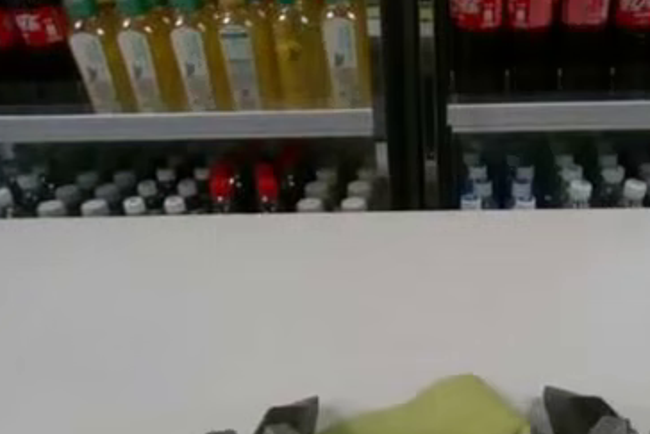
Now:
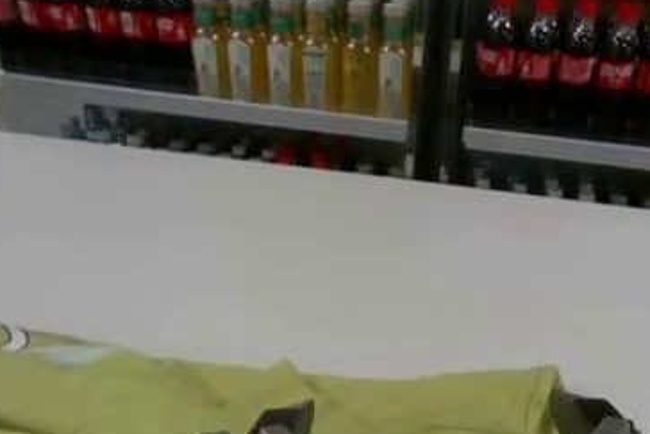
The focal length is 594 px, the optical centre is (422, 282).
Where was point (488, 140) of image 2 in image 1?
[480, 118]
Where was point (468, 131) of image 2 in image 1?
[453, 110]
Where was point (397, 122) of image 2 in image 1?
[359, 111]
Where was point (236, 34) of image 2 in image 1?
[127, 23]
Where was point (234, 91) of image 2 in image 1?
[139, 101]
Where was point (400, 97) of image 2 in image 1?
[358, 76]
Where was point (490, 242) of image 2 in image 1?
[569, 328]
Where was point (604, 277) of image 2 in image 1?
out of view
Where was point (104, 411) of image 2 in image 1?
out of view
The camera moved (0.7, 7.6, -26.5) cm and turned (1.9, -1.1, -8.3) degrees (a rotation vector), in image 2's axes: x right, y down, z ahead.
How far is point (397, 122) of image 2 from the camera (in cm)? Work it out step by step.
Same point in image 1: (359, 111)
Lens distortion: small
Without the rotation = (359, 111) rotated by (-1.9, 1.1, 8.3) degrees = (395, 126)
Disparity in y = 126 - 122 = 4 px, too small to triangulate
Depth ≈ 109.6 cm
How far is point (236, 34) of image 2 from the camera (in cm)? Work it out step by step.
Same point in image 1: (127, 23)
Lens distortion: small
Without the rotation = (127, 23) rotated by (-1.9, 1.1, 8.3) degrees = (183, 10)
Disparity in x = 183 - 236 = -53 px
Pixels from centre = 183 - 422 = -239 px
Depth = (focal length * move right - pixels from centre * move ahead) / disparity = (594 * 0.7 - (-239) * (-26.5)) / (-53) = (415.8 - 6333.5) / (-53) = -5917.7 / (-53) = 111.7 cm
